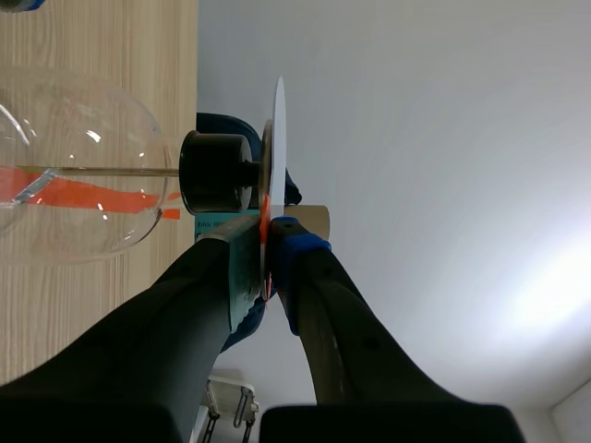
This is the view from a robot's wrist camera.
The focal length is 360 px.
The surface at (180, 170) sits 15.5cm from the camera.
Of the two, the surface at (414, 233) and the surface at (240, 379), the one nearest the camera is the surface at (414, 233).
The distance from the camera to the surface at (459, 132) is 96.1cm.
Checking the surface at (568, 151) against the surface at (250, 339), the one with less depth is the surface at (568, 151).
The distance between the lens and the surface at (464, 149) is 99.3cm.
